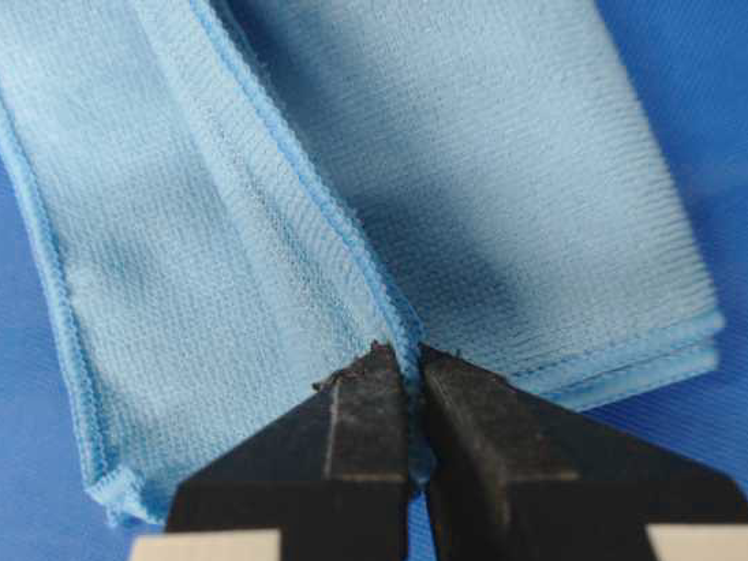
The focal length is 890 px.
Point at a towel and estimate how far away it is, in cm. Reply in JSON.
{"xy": [201, 135], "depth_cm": 18.8}
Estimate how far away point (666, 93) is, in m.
0.20
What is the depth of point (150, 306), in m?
0.19
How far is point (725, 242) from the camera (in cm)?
19.7
